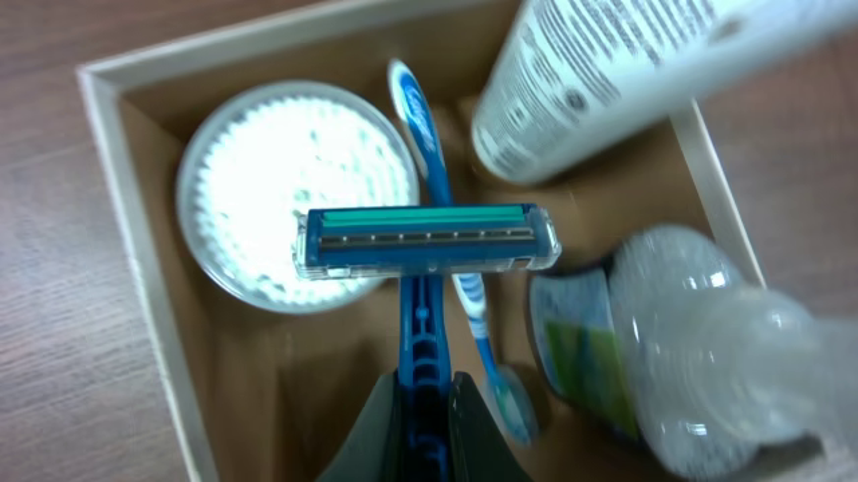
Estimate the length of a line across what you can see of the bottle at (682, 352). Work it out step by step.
True size ≈ 10.0 cm
Endpoints: (555, 279), (830, 436)
Apparent size = √((830 - 555)² + (436 - 279)²) = 317 px
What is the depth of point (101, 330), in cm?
21.8
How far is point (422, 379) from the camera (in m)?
0.087
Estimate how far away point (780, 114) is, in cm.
26.8
